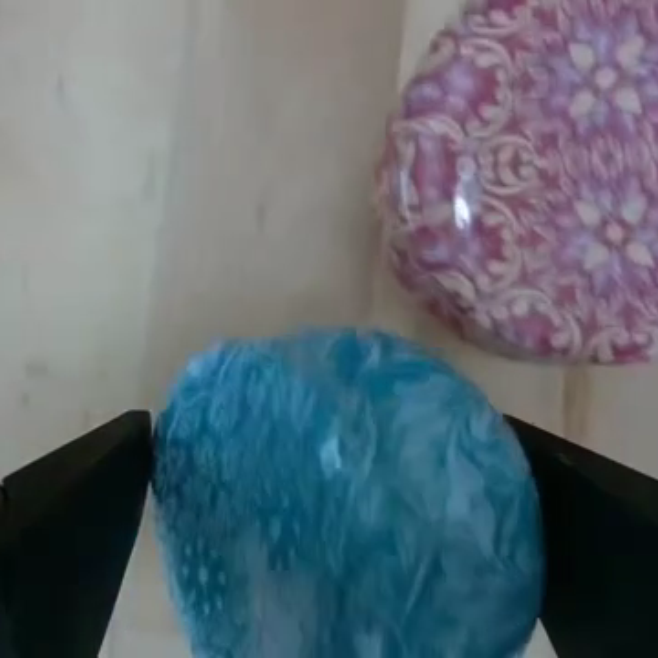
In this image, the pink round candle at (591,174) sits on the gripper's right.
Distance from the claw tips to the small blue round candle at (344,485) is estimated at 3 centimeters.
